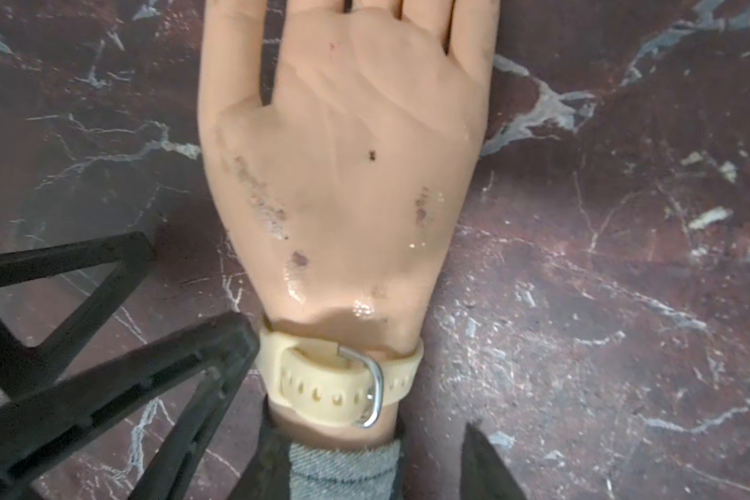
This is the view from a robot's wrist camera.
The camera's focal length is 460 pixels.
L/R offset to the strap from the tips? Use a full sentence.
The left-right offset of the strap with respect to the end effector is 0.017 metres to the left.
Please estimate the fingertips' distance from the metal buckle. Use a full sentence.
Right now, the metal buckle is 0.042 metres from the gripper tips.
From the camera, how far is the strap? Use a full sentence.
The photo places the strap at a depth of 0.135 metres.
